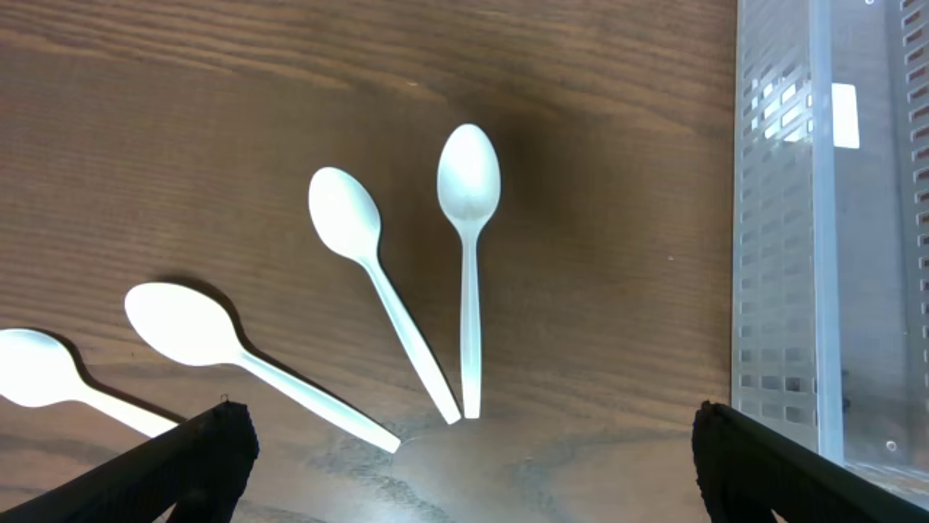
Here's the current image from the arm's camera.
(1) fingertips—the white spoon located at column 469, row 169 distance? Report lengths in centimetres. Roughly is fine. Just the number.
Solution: 21
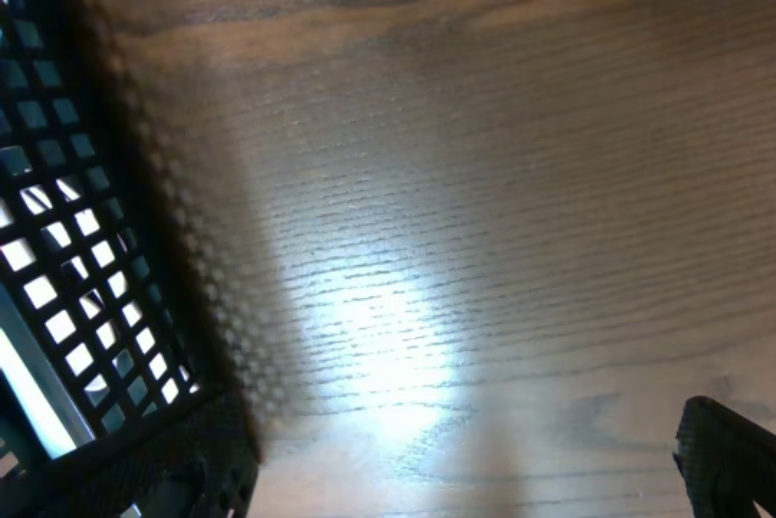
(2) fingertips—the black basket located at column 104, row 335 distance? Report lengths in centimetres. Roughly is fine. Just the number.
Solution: 14
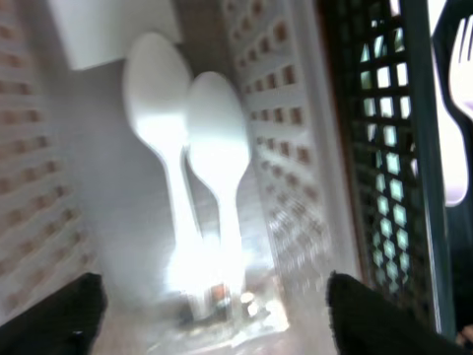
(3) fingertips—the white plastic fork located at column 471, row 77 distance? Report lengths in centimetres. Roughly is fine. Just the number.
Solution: 18
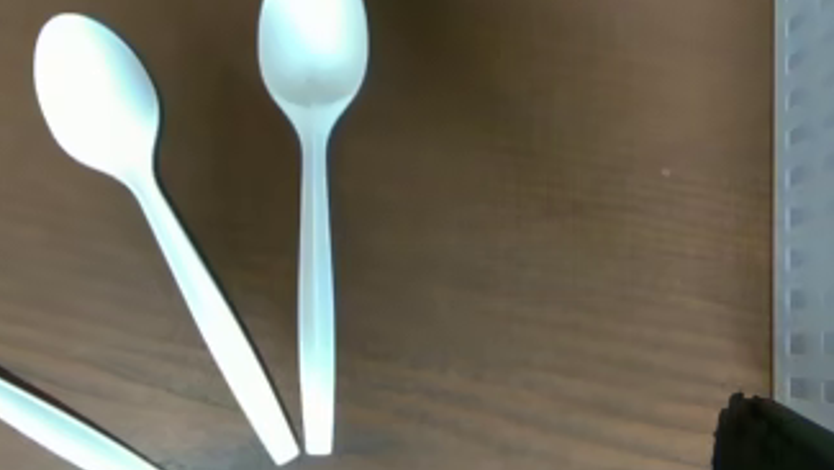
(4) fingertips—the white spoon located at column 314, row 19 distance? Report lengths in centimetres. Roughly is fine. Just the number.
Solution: 20
